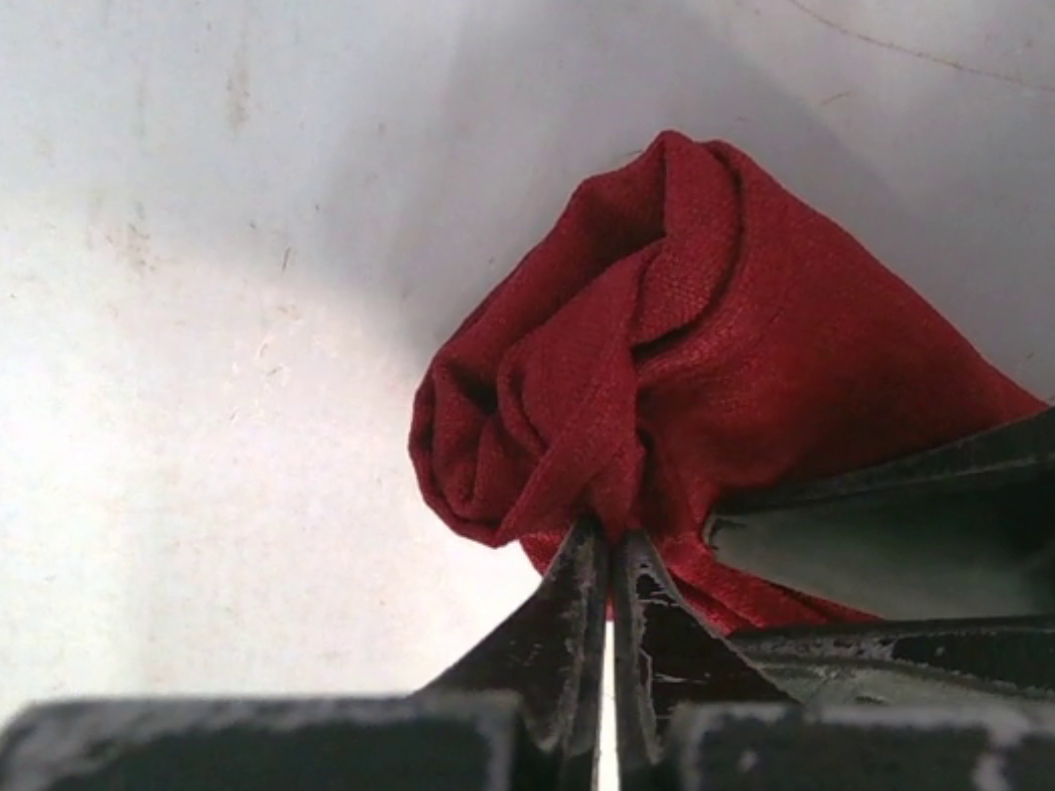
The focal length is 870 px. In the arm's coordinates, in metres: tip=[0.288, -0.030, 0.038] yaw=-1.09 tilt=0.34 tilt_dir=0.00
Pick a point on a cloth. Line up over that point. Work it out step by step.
Cloth: at (699, 357)
Where the gripper would land: (592, 451)
Gap right in the picture: about 0.013 m
Gap up in the picture: about 0.035 m
Picture right, in the arm's axes = (cos(yaw), sin(yaw)) = (cos(-1.09), sin(-1.09)) = (0.462, -0.887)
Picture up, in the arm's axes = (-sin(yaw), cos(yaw)) = (0.887, 0.462)
Move = gap right * picture right + gap up * picture up = 0.013 * (0.462, -0.887) + 0.035 * (0.887, 0.462) = (0.037, 0.005) m
Target = tip + move = (0.288, -0.030) + (0.037, 0.005) = (0.325, -0.025) m
Length of the move = sqrt(0.037^2 + 0.005^2) = 0.037 m
Lined up already (within 0.02 m)? 0.037 >= 0.02, so no
